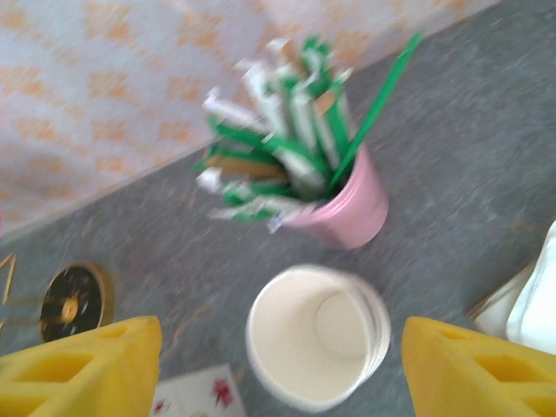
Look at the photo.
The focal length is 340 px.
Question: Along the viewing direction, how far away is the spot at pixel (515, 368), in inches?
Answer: 2.7 in

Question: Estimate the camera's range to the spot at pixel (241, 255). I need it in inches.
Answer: 18.5 in

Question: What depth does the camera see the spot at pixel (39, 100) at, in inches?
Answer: 16.9 in

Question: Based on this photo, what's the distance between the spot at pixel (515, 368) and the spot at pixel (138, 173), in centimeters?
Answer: 62.3 cm

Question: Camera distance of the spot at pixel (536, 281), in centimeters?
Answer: 28.1 cm

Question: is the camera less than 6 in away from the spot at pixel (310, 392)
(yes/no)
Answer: No

